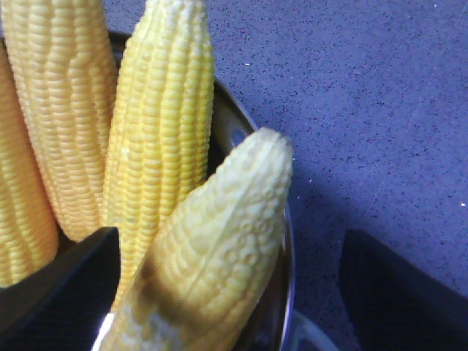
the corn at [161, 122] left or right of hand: Left
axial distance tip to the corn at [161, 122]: 5.0 centimetres
